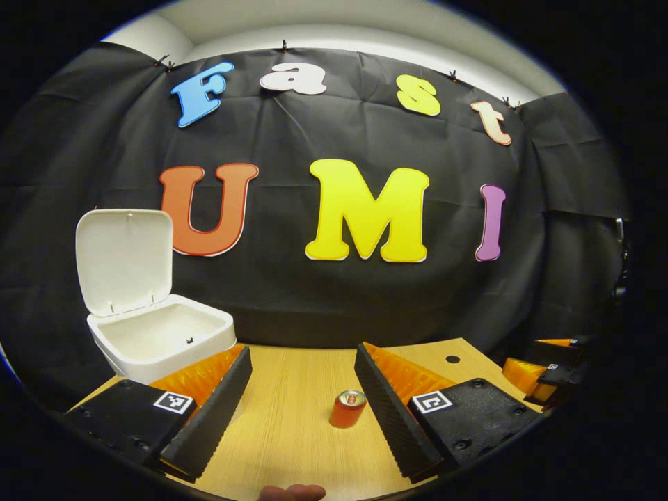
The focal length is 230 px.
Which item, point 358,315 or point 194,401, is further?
point 358,315

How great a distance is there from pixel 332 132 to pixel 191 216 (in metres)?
0.49

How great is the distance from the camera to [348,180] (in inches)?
22.44

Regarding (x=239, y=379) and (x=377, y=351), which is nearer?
(x=239, y=379)

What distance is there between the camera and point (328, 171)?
562 millimetres

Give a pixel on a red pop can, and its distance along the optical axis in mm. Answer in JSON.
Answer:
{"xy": [347, 410], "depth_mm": 307}

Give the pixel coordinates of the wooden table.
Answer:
[290,431]

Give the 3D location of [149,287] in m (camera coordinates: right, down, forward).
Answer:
(-0.328, 0.073, 0.292)

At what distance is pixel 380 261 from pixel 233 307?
17.21 inches

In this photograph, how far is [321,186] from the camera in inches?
22.18

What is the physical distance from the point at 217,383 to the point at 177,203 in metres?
0.62

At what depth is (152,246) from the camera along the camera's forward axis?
0.29 metres

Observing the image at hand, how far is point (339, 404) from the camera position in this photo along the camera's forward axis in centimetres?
31.8

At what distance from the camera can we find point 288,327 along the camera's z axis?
60.4cm

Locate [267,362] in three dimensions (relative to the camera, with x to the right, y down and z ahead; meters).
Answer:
(-0.184, 0.367, 0.547)

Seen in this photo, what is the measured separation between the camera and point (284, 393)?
0.42 m

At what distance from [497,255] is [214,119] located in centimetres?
109.2

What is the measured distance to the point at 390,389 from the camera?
0.275 ft

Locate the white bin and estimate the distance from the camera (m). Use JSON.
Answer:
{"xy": [161, 337], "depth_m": 0.307}
